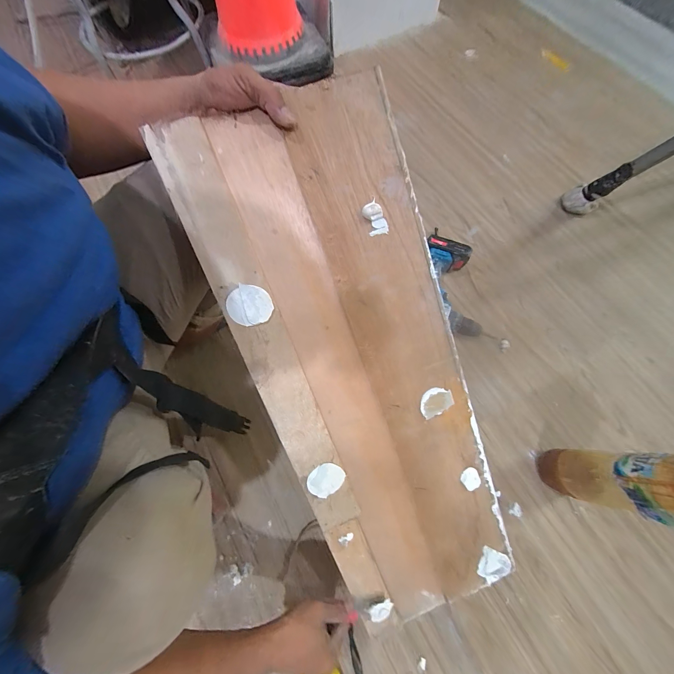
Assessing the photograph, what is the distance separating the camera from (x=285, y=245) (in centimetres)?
34.9

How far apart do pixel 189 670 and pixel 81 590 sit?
217 millimetres

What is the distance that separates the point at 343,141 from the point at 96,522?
443 mm

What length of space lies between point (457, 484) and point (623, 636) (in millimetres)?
397

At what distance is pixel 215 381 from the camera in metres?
0.653

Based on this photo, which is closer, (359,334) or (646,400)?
(359,334)

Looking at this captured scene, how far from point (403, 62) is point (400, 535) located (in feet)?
4.424

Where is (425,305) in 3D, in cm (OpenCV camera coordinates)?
(12.0, -4.2, 38.7)

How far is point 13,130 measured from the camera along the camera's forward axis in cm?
18.6

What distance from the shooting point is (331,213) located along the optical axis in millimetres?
346

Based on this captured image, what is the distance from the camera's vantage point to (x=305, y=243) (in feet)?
1.153

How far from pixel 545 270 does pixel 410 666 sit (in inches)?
33.83

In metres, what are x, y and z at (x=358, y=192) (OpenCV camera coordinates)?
(0.026, -0.177, 0.351)

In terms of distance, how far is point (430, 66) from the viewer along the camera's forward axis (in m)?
0.967

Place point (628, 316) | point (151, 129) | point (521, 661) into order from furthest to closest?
point (628, 316) > point (521, 661) > point (151, 129)

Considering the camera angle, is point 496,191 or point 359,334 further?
point 496,191

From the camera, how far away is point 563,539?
1.718 ft

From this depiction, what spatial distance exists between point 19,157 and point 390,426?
44.0 centimetres

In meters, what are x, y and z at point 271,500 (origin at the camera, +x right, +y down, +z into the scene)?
(-0.130, 0.326, 0.568)

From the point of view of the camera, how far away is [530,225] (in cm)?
77.9

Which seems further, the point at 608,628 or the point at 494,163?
the point at 494,163

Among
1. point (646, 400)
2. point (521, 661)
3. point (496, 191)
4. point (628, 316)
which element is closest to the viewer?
point (521, 661)

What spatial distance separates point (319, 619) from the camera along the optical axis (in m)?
0.385
